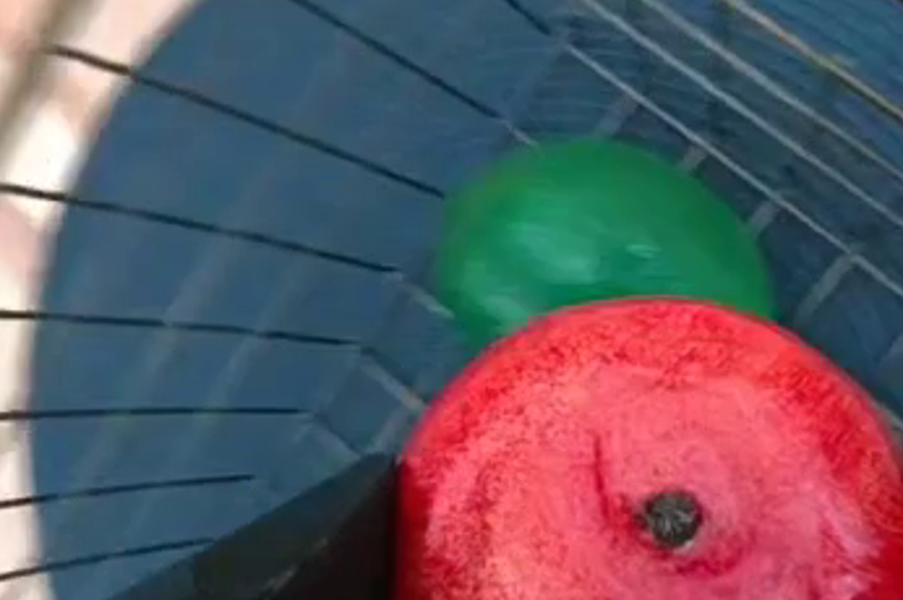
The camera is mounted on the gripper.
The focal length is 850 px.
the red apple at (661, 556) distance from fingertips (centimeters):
2.2
